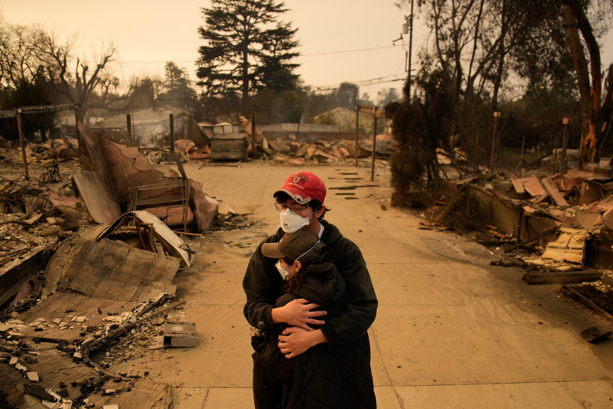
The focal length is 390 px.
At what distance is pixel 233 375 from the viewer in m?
3.07

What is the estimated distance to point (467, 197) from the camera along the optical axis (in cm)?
822

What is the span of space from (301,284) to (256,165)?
1711 centimetres

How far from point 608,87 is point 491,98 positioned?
15211 mm

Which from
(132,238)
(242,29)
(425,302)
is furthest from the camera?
(242,29)

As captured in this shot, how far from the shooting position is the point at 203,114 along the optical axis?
36.0 m

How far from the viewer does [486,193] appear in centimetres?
827

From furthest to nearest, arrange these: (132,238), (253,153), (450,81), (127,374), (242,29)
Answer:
1. (242,29)
2. (253,153)
3. (450,81)
4. (132,238)
5. (127,374)

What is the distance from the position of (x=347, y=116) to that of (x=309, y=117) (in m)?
5.87

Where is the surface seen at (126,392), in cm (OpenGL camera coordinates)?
(-121, -126, -261)

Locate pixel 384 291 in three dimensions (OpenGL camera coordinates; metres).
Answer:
(0.98, -1.09, -4.93)

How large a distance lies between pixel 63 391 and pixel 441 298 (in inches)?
154

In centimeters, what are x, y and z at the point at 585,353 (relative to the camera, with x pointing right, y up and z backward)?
(252, -135, -354)

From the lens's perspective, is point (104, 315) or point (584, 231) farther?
point (584, 231)

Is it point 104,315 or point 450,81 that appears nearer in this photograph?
point 104,315

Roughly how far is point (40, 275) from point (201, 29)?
1458 inches

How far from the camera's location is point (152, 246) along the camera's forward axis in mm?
5188

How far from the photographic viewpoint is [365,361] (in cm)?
166

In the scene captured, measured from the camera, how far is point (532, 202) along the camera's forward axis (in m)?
7.79

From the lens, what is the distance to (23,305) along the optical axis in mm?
3824

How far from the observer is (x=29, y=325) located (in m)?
3.39

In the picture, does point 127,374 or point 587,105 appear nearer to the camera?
point 127,374

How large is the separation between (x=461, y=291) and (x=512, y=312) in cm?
69
